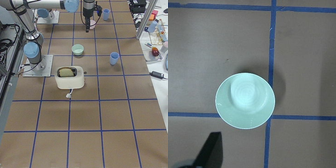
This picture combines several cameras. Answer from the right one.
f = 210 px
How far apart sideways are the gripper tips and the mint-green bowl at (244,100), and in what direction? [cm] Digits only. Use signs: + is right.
-6.8
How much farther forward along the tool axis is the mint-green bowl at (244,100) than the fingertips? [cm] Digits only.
30.0
